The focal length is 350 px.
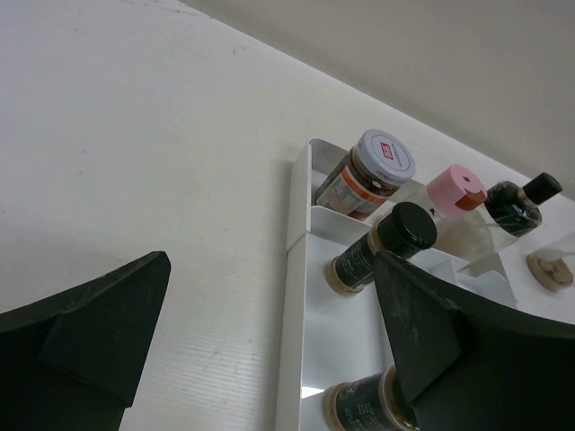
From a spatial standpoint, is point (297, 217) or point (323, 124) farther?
point (323, 124)

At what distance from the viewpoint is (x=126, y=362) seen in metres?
0.111

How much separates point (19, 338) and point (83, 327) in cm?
2.1

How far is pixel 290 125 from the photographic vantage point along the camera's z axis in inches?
17.94

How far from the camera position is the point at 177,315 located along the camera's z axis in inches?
10.20

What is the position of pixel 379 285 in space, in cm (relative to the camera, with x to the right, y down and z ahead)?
(4.0, 2.7, 14.2)

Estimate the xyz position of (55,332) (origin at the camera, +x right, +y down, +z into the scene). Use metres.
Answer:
(-0.050, 0.025, 0.076)

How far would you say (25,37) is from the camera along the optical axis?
34.6 centimetres

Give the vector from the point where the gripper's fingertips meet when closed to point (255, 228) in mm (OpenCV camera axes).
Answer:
(-19, -9, 187)

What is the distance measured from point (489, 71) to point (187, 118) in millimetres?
517

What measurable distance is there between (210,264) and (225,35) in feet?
1.247

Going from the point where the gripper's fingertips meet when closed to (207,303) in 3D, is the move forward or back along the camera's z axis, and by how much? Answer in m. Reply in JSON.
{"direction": "forward", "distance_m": 0.124}

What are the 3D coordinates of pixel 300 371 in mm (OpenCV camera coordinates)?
(13, 101, 234)

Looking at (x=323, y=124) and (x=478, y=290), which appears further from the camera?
(x=323, y=124)

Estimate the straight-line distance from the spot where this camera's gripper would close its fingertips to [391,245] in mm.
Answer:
146

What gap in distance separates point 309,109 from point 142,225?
0.307 meters

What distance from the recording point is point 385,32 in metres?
0.553

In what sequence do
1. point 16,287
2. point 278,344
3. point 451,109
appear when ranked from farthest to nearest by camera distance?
1. point 451,109
2. point 278,344
3. point 16,287

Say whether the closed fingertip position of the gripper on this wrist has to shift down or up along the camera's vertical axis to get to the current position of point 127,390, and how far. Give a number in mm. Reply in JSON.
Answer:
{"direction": "down", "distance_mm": 38}

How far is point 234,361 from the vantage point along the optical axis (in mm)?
258

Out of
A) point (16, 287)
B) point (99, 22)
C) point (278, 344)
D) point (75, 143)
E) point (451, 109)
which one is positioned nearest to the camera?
point (16, 287)

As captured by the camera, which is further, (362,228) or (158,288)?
(362,228)

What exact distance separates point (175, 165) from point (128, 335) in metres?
0.247

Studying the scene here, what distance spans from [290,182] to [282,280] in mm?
123

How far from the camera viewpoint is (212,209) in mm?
327

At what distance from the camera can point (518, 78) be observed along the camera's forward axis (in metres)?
0.590

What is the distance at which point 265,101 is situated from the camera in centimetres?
46.2
